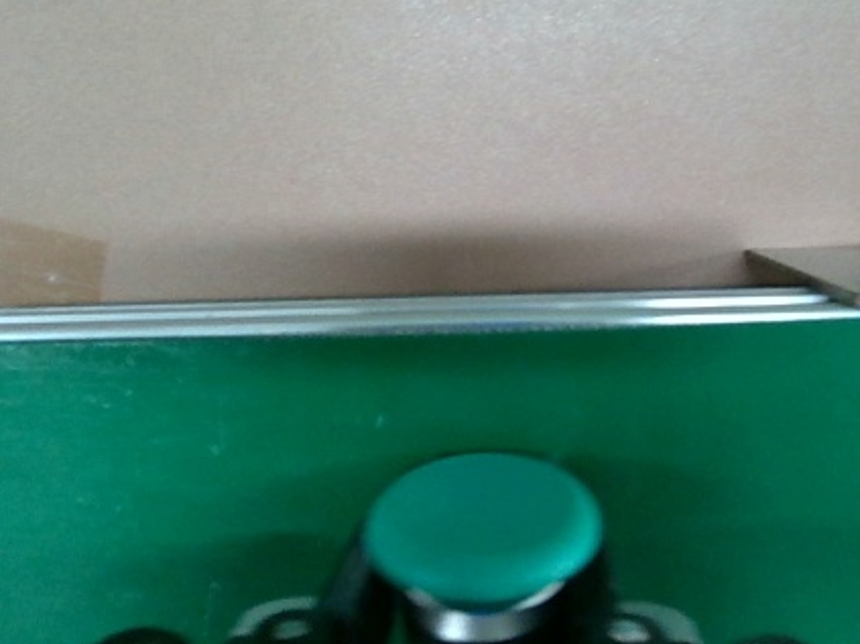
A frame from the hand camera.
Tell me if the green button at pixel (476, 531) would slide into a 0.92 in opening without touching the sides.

No.

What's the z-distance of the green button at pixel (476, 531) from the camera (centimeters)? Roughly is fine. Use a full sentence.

Relative to the camera, the green button at pixel (476, 531) sits at a depth of 13 cm.

